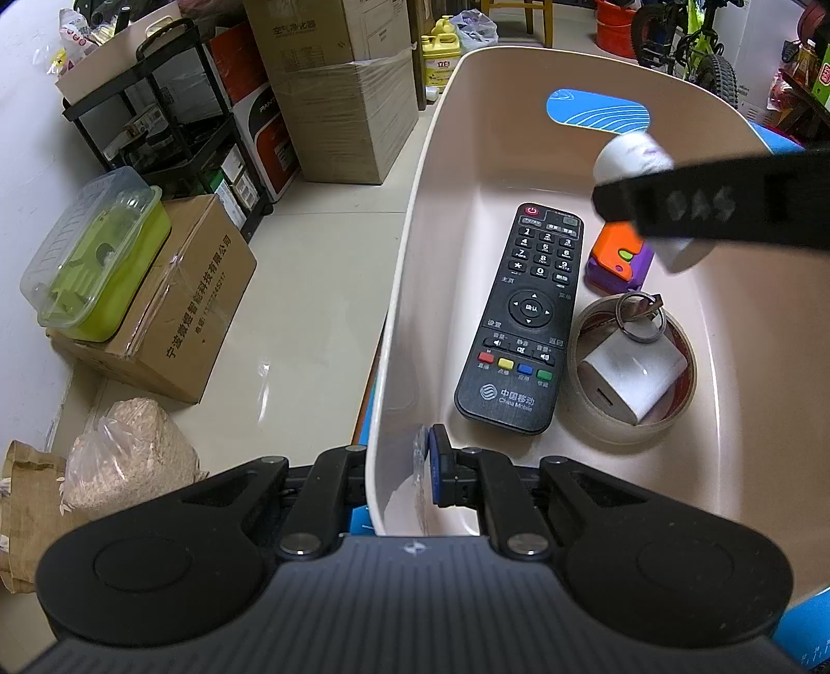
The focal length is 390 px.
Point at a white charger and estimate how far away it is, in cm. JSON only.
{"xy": [630, 378], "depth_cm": 17.7}
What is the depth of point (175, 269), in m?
0.62
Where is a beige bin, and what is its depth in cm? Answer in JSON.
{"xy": [422, 197], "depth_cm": 13.0}
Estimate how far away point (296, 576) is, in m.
0.05
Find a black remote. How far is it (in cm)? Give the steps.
Location: (524, 322)
Endpoints: (486, 305), (569, 330)
Size in the image = sqrt((569 - 486)^2 + (330 - 305)^2) = 87 px
Actual size: about 4.8 cm
Distance = focal length * actual size / size in the image = 390 * 4.8 / 87 = 21.5 cm
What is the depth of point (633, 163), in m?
0.13
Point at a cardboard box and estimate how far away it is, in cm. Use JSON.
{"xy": [171, 310], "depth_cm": 61.9}
